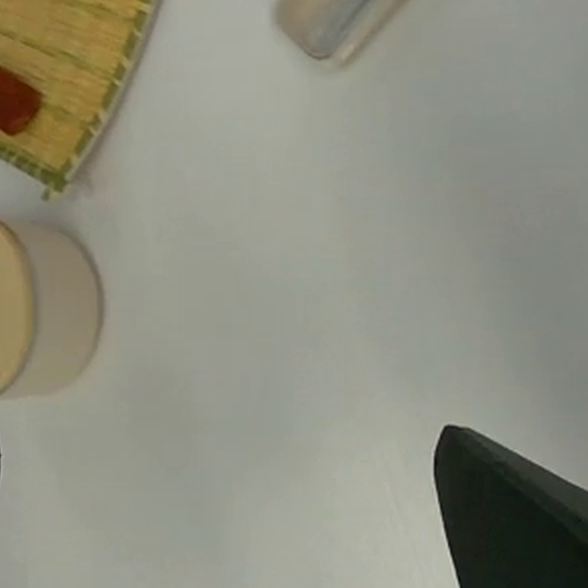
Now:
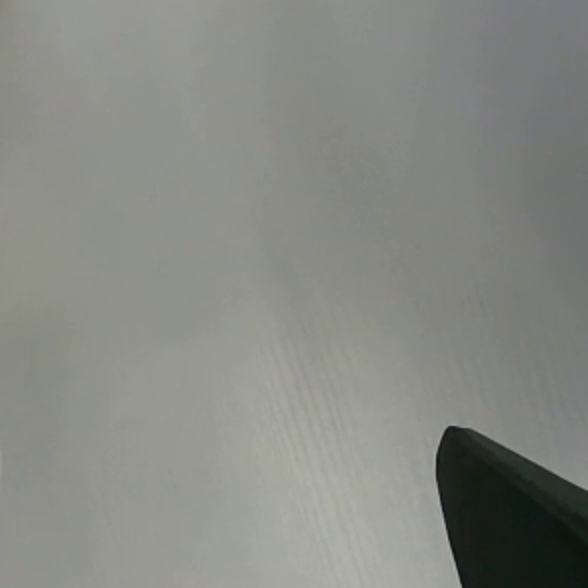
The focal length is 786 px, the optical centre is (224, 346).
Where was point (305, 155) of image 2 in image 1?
[372, 226]
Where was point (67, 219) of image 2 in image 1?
[175, 286]
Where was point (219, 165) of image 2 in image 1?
[301, 237]
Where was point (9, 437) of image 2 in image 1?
[123, 474]
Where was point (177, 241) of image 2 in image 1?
[266, 301]
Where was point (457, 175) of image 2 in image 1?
[501, 238]
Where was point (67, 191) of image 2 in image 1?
[176, 263]
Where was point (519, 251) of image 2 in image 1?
[558, 301]
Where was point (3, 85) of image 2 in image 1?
[125, 178]
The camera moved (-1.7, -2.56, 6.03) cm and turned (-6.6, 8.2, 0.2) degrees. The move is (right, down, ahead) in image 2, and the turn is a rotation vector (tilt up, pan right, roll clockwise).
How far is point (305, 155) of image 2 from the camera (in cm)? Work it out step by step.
Same point in image 1: (372, 226)
Lens distortion: small
Corrected for the turn = (372, 226) rotated by (6.6, -8.2, -0.2) degrees = (259, 134)
Disparity in x = 259 - 305 = -46 px
Pixels from centre = 259 - 224 = 35 px
Depth = (focal length * move right - pixels from centre * move ahead) / disparity = (786 * (-1.7) - 35 * 6.03) / (-46) = (-1336.2 - 211.05) / (-46) = -1547.25 / (-46) = 33.6 cm
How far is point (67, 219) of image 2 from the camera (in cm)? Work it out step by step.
Same point in image 1: (175, 286)
Lens distortion: small
Corrected for the turn = (175, 286) rotated by (6.6, -8.2, -0.2) degrees = (58, 192)
Disparity in y = 192 - 219 = -27 px
Pixels from centre = 192 - 346 = -154 px
Depth = (focal length * move down - pixels from centre * move ahead) / disparity = (786 * (-2.56) - (-154) * 6.03) / (-27) = (-2012.16 - (-928.62)) / (-27) = -1083.54 / (-27) = 40.1 cm
